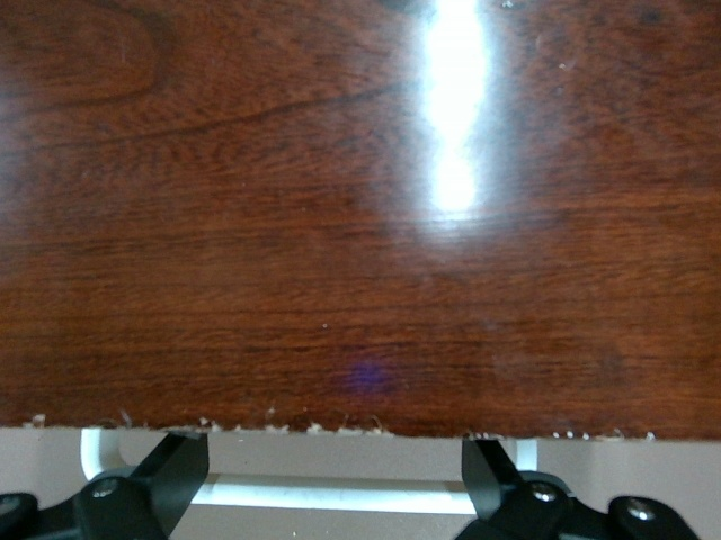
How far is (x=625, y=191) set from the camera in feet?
0.36

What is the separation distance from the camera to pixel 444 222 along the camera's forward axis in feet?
0.36

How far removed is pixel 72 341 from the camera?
0.12 metres

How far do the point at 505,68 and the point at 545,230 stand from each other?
0.144ft

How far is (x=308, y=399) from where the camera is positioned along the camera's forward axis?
0.357 feet

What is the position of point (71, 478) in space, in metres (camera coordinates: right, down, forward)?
(-0.203, 0.141, 0.300)

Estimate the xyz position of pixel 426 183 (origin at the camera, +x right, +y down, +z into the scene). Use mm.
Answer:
(16, -23, 112)

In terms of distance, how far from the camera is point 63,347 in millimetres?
115

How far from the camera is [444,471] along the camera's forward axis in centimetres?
29.2

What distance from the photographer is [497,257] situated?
0.11 m

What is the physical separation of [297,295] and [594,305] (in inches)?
2.90

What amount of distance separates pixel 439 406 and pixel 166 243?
0.08 m

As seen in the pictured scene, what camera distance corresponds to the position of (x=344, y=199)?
0.11 metres

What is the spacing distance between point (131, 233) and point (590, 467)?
310 millimetres

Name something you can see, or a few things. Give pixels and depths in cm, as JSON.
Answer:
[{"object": "white U-shaped handle", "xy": [338, 491], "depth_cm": 18.9}]
